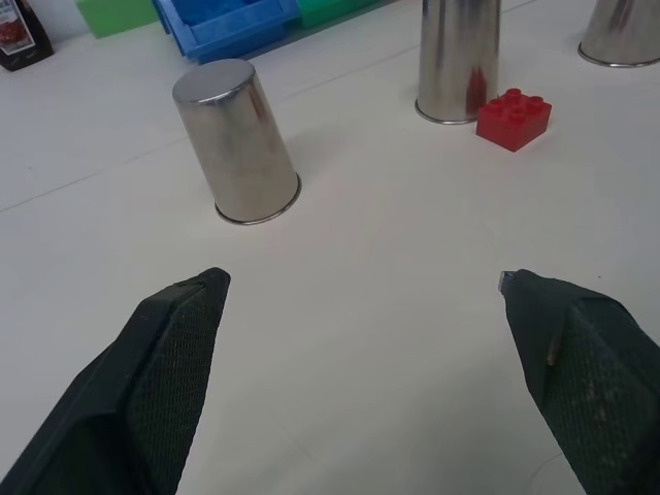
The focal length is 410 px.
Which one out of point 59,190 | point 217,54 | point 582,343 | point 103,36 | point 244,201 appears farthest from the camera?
point 103,36

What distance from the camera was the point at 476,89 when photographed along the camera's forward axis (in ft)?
0.863

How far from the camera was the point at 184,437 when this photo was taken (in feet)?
0.244

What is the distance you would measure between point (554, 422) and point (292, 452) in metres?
0.104

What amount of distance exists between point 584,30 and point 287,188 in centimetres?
28.9

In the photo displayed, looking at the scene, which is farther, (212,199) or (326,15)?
(326,15)

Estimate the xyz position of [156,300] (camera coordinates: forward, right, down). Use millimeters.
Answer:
(77, -33, 10)

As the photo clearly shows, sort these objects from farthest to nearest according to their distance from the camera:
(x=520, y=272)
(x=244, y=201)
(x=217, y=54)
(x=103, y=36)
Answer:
1. (x=103, y=36)
2. (x=217, y=54)
3. (x=244, y=201)
4. (x=520, y=272)

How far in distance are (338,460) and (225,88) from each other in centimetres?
17.6

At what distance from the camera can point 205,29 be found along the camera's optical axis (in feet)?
1.263

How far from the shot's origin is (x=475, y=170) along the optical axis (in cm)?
24.4

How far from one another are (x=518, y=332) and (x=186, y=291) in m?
0.073

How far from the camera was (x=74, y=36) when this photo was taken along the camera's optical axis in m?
0.567

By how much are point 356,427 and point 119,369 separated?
0.371 ft

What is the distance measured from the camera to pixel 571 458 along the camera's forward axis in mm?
72

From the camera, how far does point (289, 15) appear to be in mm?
398

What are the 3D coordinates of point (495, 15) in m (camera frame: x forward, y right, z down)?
(0.238, 0.099, -0.139)

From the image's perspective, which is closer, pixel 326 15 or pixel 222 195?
pixel 222 195

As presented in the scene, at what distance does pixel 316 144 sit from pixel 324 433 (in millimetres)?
197

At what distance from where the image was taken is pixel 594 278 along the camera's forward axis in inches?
7.01

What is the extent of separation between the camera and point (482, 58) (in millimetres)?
251

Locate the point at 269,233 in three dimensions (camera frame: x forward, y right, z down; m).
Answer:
(0.240, -0.035, -0.009)

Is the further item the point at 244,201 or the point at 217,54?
the point at 217,54
